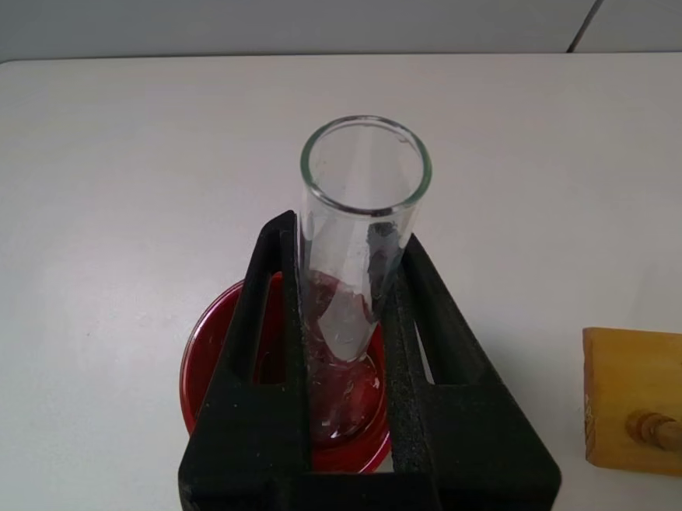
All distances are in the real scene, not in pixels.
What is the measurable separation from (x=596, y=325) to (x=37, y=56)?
39.2 cm

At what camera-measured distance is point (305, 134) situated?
0.306 metres

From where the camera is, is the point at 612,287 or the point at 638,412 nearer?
the point at 638,412

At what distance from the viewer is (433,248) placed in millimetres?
283

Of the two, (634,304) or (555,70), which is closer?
(634,304)

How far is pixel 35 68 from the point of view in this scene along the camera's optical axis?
33.6 cm

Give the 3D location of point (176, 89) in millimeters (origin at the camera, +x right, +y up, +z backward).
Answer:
(-109, 110, -321)

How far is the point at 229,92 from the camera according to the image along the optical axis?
1.041 feet

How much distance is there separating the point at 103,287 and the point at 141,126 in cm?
10.9

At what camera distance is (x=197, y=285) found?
0.288 metres

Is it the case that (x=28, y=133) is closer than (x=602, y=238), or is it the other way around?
(x=602, y=238)

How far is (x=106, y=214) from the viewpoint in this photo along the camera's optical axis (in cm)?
30.4

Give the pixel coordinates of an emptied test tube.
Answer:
(354, 228)

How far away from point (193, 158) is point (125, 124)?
0.187 ft

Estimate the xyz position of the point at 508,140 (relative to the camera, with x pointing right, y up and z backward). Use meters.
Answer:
(0.095, 0.066, -0.295)

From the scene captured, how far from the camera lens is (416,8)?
0.891 ft

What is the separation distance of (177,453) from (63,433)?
7.0 cm

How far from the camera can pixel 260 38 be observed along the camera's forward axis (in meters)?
0.303
